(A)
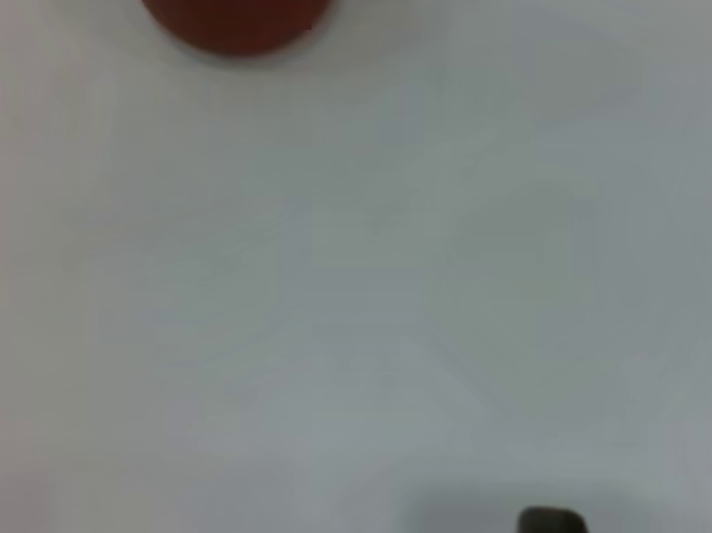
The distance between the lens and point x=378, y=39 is 516 mm.
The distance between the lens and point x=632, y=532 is 463 mm.
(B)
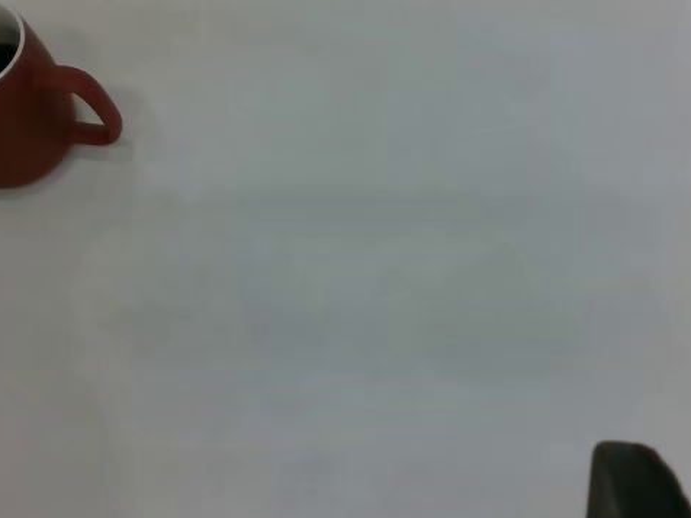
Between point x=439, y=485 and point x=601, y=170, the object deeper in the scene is point x=601, y=170.
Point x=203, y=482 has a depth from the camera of 480 mm.
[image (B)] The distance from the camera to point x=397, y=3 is 649 mm.
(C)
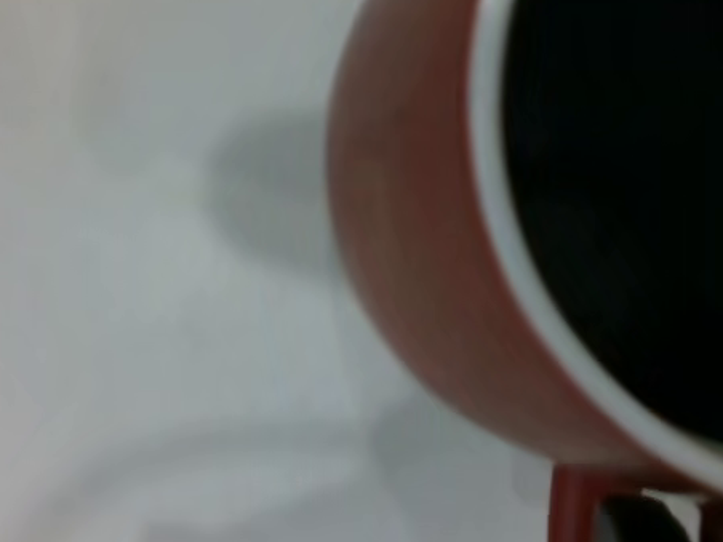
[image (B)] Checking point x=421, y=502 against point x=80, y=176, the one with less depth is point x=421, y=502.
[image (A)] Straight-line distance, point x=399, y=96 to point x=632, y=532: 227 mm.
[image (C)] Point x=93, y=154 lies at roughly 186 mm from the camera.
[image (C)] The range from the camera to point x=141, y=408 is 189 mm.
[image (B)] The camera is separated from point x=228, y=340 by 520 mm.
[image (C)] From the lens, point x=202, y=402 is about 190 mm away.
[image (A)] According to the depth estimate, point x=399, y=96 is 509 mm from the camera.
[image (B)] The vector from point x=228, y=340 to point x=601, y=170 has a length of 263 mm.
